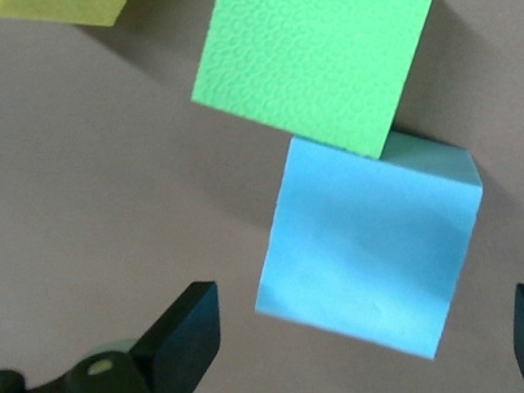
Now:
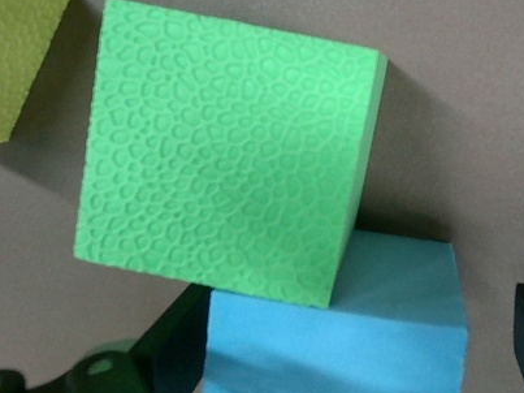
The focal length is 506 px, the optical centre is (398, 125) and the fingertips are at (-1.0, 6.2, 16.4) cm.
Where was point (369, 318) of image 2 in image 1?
[407, 171]
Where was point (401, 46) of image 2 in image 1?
out of view
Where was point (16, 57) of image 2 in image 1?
out of view
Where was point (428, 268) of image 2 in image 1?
[452, 158]
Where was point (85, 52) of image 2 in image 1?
out of view
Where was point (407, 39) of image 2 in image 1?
out of view
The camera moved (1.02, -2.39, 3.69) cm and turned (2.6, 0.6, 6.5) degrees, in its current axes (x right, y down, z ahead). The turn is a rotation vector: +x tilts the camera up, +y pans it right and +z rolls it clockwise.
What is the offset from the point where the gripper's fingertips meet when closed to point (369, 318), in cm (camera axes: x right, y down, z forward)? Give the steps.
Same point in image 1: (407, 171)
Lens distortion: small
Corrected for the turn = (407, 171) rotated by (-2.6, -0.6, -6.5) degrees = (408, 193)
Parallax in y = 193 - 318 = -125 px
Pixels from centre = 193 - 125 = 68 px
Depth = (focal length × move down - pixels from centre × move ahead) / parallax = (506 × (-2.39) - 68 × 3.69) / (-125) = (-1209.34 - 250.92) / (-125) = -1460.26 / (-125) = 11.7 cm
Right of the camera = (x - centre x) × depth / focal length = (369 - 398) × 11.7 / 506 = -0.7 cm
Down from the camera = (y - centre y) × depth / focal length = (318 - 125) × 11.7 / 506 = 4.5 cm
From the fingertips = (right, down, depth) - fingertips = (-0.7, 4.5, 11.7) - (-1.0, 6.2, 16.4) = (0.3, -1.7, -4.7) cm
Between the fingers? no
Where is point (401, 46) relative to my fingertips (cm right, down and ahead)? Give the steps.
Same point in image 1: out of view, so can't triangulate
Depth by eye ≈ 16.9 cm
Right of the camera = (x - centre x) × depth / focal length = (401 - 398) × 16.9 / 506 = 0.1 cm
Down from the camera = (y - centre y) × depth / focal length = (46 - 125) × 16.9 / 506 = -2.6 cm
From the fingertips = (right, down, depth) - fingertips = (0.1, -2.6, 16.9) - (-1.0, 6.2, 16.4) = (1.1, -8.8, 0.5) cm
Between the fingers? no
